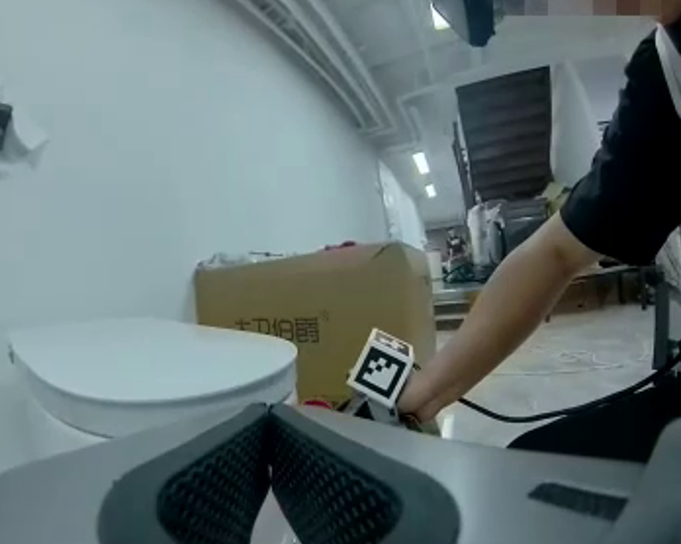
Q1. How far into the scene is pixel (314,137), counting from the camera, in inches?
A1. 92.5 inches, roughly.

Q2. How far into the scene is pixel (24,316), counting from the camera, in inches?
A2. 19.6 inches, roughly.

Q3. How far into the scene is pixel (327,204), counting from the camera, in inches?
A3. 95.6 inches, roughly.

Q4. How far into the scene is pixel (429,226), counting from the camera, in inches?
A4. 238.8 inches, roughly.

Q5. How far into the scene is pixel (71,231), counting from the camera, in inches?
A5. 25.1 inches, roughly.

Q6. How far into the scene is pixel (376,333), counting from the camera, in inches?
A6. 16.9 inches, roughly.

